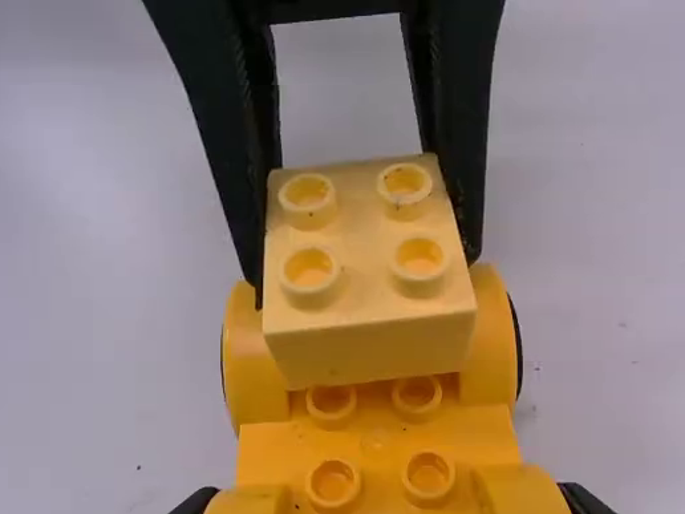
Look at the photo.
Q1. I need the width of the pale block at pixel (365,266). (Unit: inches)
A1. 1.3 inches

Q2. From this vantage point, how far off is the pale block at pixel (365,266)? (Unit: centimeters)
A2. 8.5 centimeters

